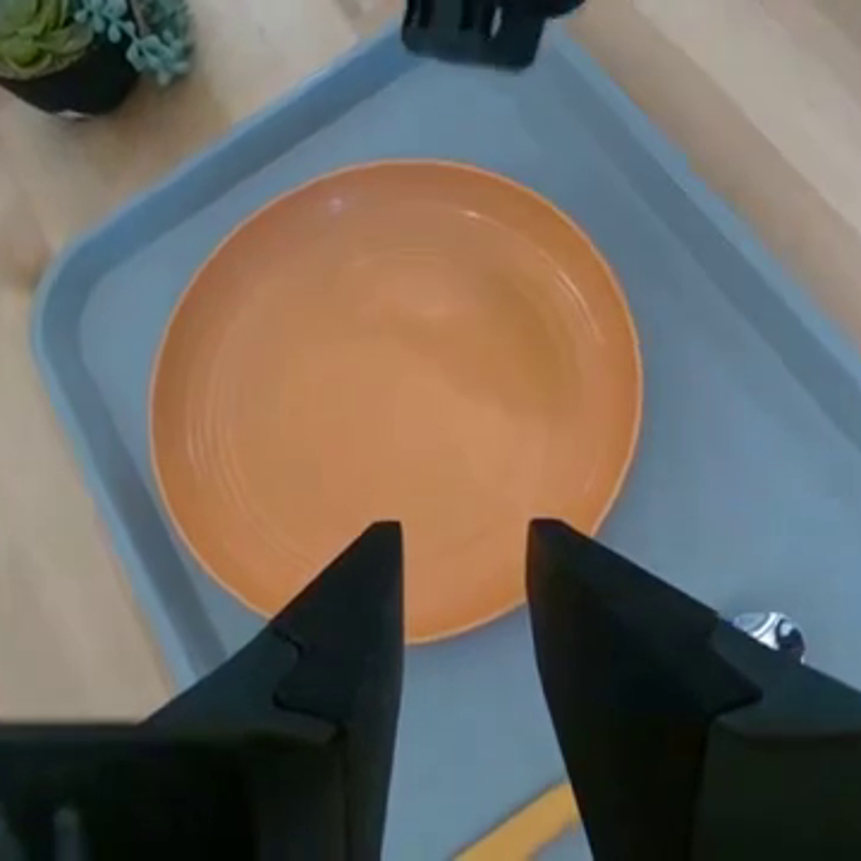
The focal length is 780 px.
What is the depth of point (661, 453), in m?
0.378
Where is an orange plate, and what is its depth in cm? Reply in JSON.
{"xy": [395, 381], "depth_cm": 41.0}
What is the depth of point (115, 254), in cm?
47.2
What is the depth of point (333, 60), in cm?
46.0
